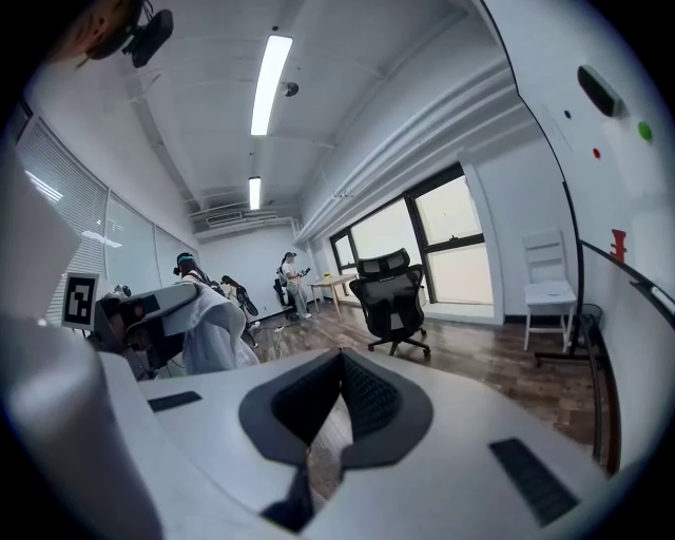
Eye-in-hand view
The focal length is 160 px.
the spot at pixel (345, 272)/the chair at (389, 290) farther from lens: spot at pixel (345, 272)
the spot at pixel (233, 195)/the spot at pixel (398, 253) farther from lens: spot at pixel (233, 195)
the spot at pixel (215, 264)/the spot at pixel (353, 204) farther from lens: spot at pixel (215, 264)
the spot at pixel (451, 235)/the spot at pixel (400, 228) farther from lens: spot at pixel (400, 228)
